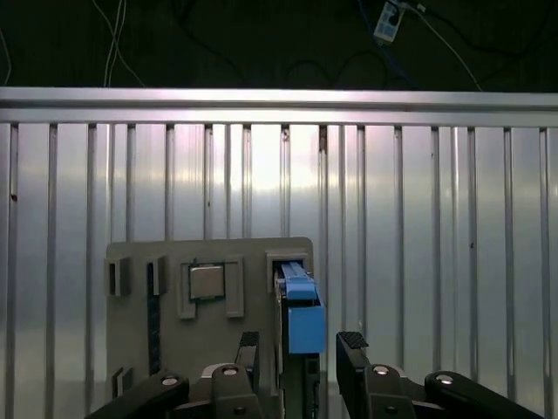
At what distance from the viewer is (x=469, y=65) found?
4.015ft

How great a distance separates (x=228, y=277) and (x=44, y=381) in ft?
0.710

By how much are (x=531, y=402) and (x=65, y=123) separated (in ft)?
1.872

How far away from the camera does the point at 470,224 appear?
36.9 centimetres

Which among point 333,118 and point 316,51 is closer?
point 333,118

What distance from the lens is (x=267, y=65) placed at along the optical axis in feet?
3.928

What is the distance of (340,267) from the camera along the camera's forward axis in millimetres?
361

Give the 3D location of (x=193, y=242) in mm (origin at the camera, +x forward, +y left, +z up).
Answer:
(348, 83, -29)

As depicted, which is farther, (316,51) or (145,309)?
(316,51)

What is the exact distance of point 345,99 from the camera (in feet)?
1.196

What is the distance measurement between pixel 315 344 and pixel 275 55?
46.46 inches

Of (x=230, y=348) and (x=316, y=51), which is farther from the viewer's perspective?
(x=316, y=51)

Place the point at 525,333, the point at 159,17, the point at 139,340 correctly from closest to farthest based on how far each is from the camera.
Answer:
the point at 139,340
the point at 525,333
the point at 159,17

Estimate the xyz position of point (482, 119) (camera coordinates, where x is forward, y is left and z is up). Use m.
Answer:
(0.368, -0.221, 0.101)

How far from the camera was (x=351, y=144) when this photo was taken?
365 mm

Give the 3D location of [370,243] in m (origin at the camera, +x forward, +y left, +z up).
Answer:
(0.363, -0.099, -0.032)

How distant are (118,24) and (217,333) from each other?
124.8 cm

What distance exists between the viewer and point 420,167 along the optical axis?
0.367 metres

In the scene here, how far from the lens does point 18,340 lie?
13.67 inches

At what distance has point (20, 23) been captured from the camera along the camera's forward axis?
1.182 m

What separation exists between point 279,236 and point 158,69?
1.063 m

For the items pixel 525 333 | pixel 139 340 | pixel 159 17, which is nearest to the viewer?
pixel 139 340

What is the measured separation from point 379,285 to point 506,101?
24.0 cm
